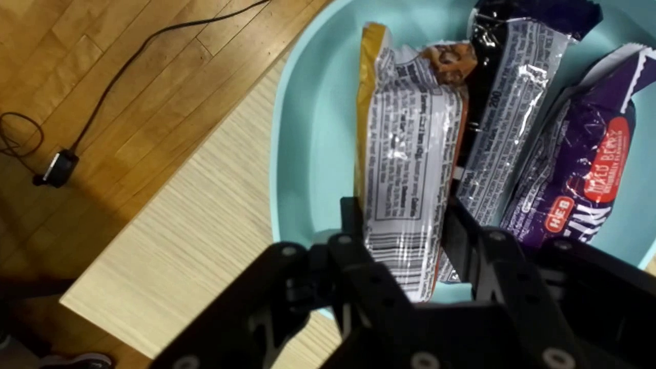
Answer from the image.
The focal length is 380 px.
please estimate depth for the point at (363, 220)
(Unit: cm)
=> about 15.1 cm
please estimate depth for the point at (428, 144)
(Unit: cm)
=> about 13.6 cm
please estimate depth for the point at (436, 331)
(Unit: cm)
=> about 8.6 cm
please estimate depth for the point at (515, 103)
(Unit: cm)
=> about 16.3 cm
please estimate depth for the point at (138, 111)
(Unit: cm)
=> about 96.3 cm
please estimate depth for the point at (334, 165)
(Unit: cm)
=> about 20.3 cm
